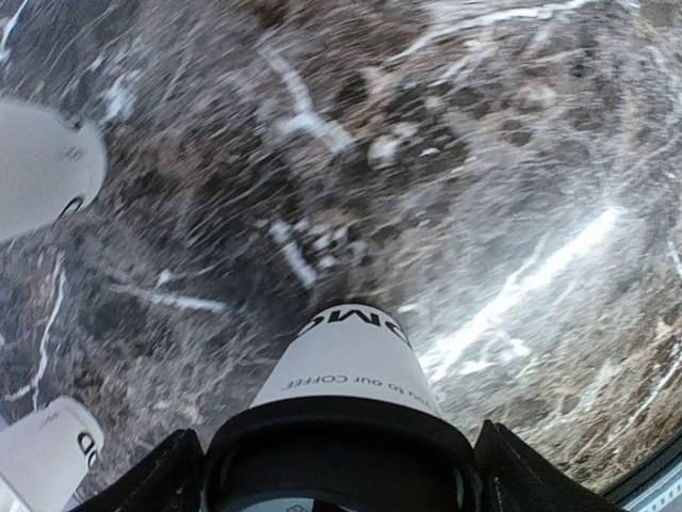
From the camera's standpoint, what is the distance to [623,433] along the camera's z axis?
7.70 inches

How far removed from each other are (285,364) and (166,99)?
15.5 centimetres

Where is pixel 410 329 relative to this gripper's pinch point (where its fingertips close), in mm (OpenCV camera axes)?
(40, -15, 101)

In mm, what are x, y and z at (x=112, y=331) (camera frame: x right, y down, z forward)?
(-152, 51, 219)

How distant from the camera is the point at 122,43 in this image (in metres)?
0.171

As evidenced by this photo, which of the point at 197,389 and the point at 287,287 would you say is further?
the point at 197,389

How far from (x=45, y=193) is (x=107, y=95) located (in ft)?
0.253

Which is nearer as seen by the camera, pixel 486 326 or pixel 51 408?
pixel 486 326

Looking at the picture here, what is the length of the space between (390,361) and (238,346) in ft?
0.365

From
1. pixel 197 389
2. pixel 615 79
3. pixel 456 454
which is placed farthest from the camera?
pixel 197 389

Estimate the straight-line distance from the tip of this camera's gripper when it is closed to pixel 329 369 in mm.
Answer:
28

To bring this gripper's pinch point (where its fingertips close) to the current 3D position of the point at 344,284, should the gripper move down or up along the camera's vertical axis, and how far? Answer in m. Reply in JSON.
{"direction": "up", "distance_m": 0.040}

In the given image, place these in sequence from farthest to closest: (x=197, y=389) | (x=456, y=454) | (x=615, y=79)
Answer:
(x=197, y=389)
(x=615, y=79)
(x=456, y=454)

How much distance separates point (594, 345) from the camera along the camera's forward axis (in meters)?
0.183

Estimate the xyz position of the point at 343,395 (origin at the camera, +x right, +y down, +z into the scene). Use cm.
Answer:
(0.3, 3.8, 9.6)

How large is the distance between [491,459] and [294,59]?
7.35 inches

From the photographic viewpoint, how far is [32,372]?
0.247 m

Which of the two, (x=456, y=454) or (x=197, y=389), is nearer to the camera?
(x=456, y=454)

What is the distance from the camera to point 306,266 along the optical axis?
19.1cm

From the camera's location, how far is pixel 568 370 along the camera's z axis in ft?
0.620

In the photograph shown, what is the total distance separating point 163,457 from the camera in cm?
7.4

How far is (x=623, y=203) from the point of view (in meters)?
0.162

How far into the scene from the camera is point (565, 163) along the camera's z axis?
6.39 inches

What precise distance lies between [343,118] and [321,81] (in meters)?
0.023

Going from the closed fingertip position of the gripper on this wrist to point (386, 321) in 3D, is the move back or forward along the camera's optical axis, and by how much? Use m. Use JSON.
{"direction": "forward", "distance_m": 0.088}

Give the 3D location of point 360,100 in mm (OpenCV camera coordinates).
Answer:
(14, -77, 168)

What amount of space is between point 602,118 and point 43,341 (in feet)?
1.393
